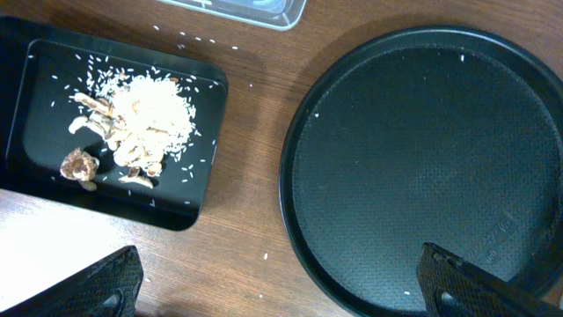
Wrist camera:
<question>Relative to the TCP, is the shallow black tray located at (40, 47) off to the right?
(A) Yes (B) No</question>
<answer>(B) No</answer>
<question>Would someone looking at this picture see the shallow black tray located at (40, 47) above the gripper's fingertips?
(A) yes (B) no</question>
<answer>(A) yes</answer>
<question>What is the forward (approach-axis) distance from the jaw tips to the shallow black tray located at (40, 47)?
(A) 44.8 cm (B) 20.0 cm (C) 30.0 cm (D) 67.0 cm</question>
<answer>(C) 30.0 cm</answer>
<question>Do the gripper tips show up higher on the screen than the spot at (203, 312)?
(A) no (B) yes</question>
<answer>(B) yes</answer>
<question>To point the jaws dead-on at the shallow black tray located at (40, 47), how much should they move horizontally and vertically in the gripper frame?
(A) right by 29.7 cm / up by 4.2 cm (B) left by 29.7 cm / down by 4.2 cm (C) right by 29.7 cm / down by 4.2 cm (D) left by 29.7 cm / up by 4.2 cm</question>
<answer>(D) left by 29.7 cm / up by 4.2 cm</answer>
